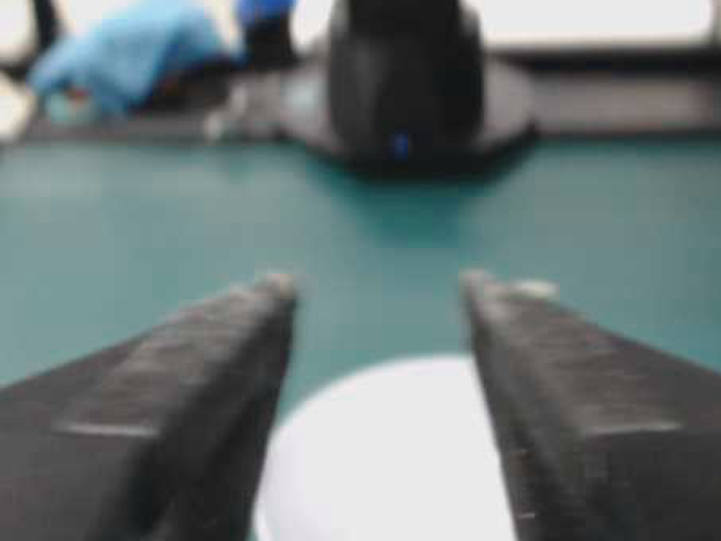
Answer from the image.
the depth at point (159, 151)?

roughly 78.7 centimeters

Depth to the bowl near (378, 486), please.

roughly 47.7 centimeters

What's the distance to point (694, 51) from the camera position?

roughly 91.2 centimeters

